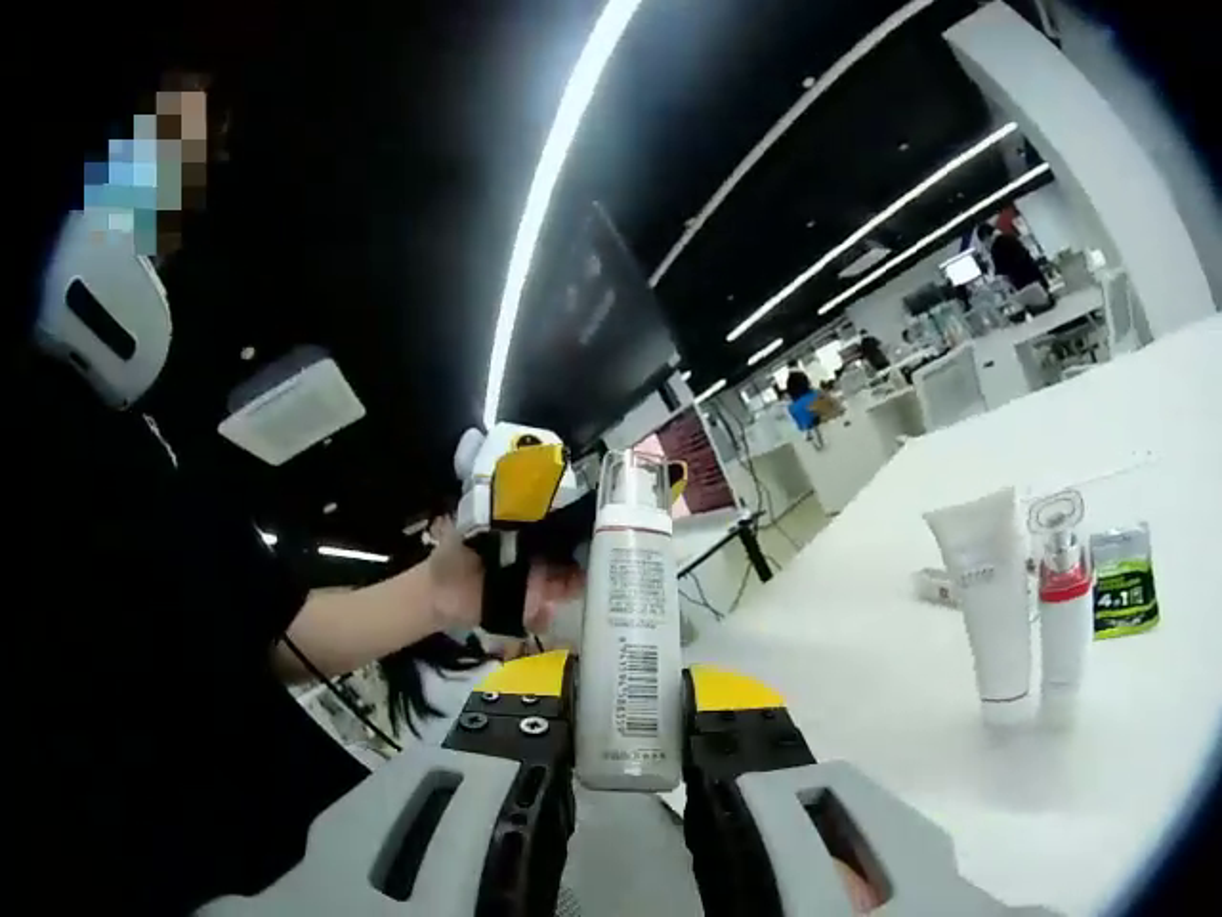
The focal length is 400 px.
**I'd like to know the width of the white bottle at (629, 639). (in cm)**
Looks like 2.8 cm.

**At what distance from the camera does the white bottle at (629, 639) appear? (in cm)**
Roughly 10.3 cm.

